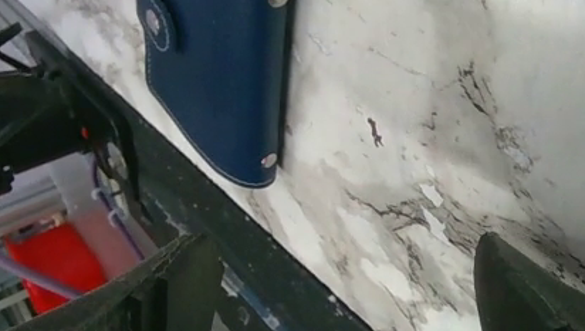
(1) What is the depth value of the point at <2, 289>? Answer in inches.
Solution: approx. 99.3 inches
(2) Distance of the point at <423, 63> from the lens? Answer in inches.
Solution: approx. 6.1 inches
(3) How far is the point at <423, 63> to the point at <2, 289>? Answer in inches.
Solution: approx. 105.5 inches
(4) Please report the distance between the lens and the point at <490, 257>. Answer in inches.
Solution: approx. 4.9 inches
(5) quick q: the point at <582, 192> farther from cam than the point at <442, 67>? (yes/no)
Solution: no
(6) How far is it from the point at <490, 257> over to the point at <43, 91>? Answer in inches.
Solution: approx. 6.1 inches
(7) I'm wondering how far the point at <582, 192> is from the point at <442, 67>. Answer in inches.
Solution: approx. 1.8 inches
